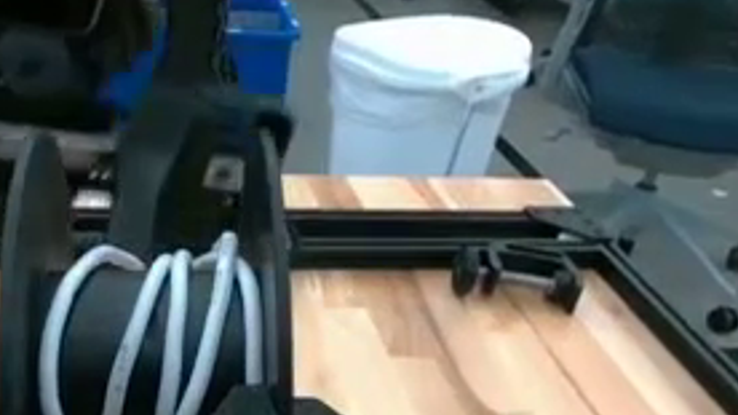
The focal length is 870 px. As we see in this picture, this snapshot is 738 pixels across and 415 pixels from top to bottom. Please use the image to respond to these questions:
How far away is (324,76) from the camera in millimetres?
3302

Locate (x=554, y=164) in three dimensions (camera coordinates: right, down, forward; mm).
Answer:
(560, -127, 2913)

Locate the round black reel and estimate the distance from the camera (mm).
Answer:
[30,330], 117 mm

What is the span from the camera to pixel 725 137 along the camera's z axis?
2065 mm

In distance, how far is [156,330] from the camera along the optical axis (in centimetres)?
12.4

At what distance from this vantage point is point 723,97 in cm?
216.9

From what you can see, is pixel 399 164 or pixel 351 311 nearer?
pixel 351 311

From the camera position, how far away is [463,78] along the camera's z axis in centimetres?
180.6

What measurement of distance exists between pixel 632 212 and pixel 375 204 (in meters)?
1.690

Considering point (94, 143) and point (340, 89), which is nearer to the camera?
point (94, 143)

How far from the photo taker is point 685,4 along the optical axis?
7.730ft

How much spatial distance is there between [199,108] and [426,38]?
1.691m

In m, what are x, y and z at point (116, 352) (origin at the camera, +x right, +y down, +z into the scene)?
(-0.037, 0.021, 0.121)

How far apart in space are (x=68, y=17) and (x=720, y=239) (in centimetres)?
252.1

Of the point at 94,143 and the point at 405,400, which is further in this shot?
the point at 405,400

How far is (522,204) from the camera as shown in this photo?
0.908m

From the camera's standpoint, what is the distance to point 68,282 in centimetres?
12.6

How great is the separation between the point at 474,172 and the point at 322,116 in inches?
39.52
